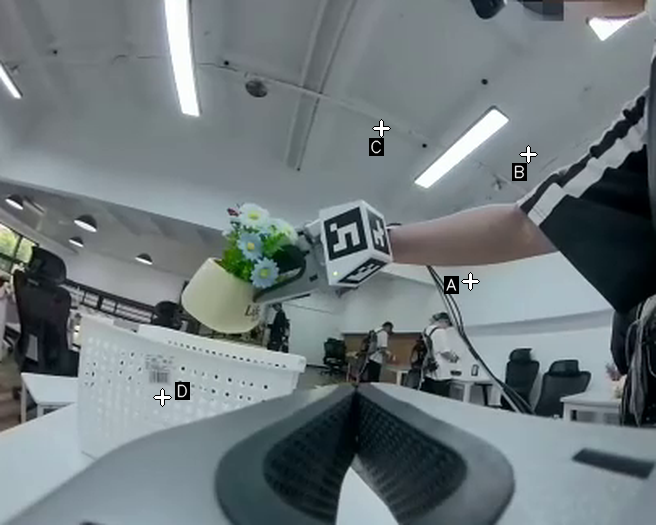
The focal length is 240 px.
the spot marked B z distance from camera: 221cm
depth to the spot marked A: 325cm
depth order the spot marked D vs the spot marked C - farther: The spot marked C
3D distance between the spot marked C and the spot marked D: 306cm
